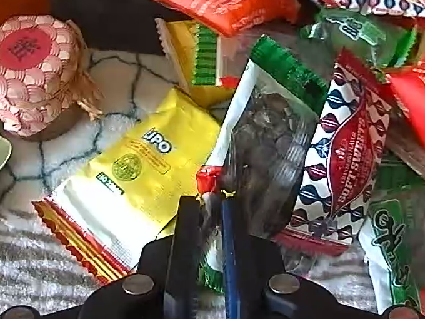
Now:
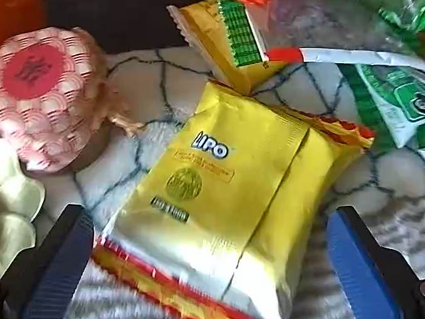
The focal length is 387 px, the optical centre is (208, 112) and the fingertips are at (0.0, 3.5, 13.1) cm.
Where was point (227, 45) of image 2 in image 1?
[193, 64]
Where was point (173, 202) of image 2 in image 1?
[114, 179]
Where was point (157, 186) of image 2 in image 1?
[105, 163]
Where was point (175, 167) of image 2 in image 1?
[123, 152]
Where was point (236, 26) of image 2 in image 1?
[204, 50]
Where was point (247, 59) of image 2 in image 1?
[204, 80]
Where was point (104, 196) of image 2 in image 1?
[59, 165]
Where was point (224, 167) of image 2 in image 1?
[164, 160]
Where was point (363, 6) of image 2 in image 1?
[329, 52]
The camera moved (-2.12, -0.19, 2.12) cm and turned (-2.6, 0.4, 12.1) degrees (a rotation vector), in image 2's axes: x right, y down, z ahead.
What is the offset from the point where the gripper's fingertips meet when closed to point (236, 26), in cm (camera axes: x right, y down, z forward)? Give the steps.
Match in image 1: (204, 50)
Lens distortion: small
Without the rotation = (204, 50) rotated by (2.6, -0.4, -12.1) degrees = (186, 34)
Parallax in x = 186 - 236 = -50 px
Pixels from centre = 186 - 208 = -22 px
Depth = (focal length * move right - pixels from centre * move ahead) / parallax = (387 * (-2.12) - (-22) * 2.12) / (-50) = (-820.44 - (-46.64)) / (-50) = -773.8 / (-50) = 15.5 cm
Right of the camera = (x - centre x) * depth / focal length = (236 - 208) * 15.5 / 387 = 1.1 cm
Down from the camera = (y - centre y) * depth / focal length = (26 - 112) * 15.5 / 387 = -3.4 cm
Offset = (right, down, depth) - fingertips = (1.1, -3.4, 15.5) - (0.0, 3.5, 13.1) = (1.1, -6.9, 2.4) cm
If I closed now, would that point be between the fingertips? no
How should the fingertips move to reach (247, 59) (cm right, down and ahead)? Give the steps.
Match in image 1: (204, 80)
Lens distortion: small
Without the rotation = (204, 80) rotated by (2.6, -0.4, -12.1) degrees = (193, 64)
Parallax in x = 193 - 247 = -54 px
Pixels from centre = 193 - 208 = -15 px
Depth = (focal length * move right - pixels from centre * move ahead) / parallax = (387 * (-2.12) - (-15) * 2.12) / (-54) = (-820.44 - (-31.8)) / (-54) = -788.64 / (-54) = 14.6 cm
Right of the camera = (x - centre x) * depth / focal length = (247 - 208) * 14.6 / 387 = 1.5 cm
Down from the camera = (y - centre y) * depth / focal length = (59 - 112) * 14.6 / 387 = -2.0 cm
Offset = (right, down, depth) - fingertips = (1.5, -2.0, 14.6) - (0.0, 3.5, 13.1) = (1.5, -5.5, 1.5) cm
If I closed now, would that point be between the fingertips? no
